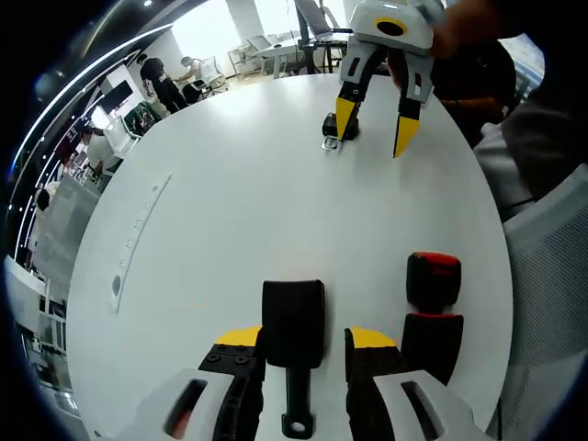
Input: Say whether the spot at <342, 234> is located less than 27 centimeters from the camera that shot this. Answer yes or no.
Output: yes
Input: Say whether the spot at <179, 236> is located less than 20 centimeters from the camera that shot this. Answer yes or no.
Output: no
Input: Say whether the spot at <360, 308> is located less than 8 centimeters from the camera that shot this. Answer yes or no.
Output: no
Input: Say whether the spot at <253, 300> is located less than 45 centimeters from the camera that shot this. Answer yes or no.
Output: yes
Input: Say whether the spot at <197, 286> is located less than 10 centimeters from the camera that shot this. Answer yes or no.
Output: no
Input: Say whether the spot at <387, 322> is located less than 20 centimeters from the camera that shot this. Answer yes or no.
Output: yes
